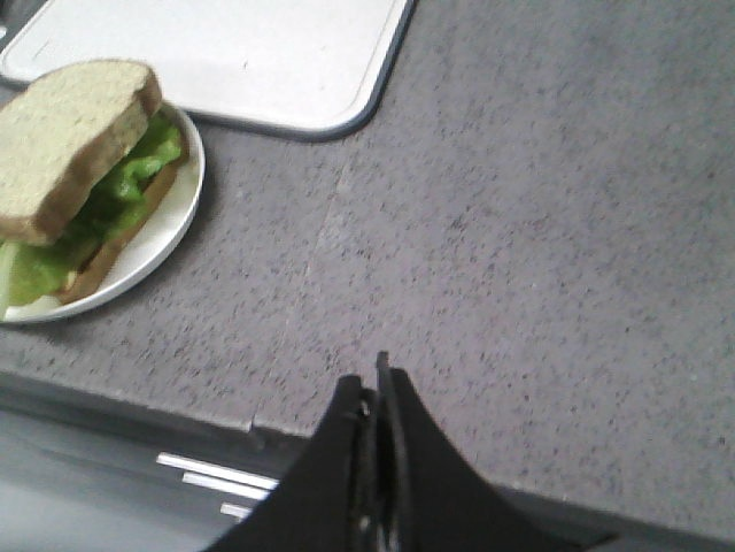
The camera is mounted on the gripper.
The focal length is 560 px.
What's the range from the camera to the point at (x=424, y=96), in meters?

0.419 m

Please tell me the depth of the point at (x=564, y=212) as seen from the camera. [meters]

0.358 m

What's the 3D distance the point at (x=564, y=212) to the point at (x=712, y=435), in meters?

0.147 m

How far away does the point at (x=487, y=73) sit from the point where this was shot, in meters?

0.429 m

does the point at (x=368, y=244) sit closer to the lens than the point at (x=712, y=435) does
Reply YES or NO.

NO

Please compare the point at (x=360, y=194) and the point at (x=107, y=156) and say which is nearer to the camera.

the point at (x=107, y=156)

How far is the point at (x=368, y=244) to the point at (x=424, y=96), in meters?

0.138 m

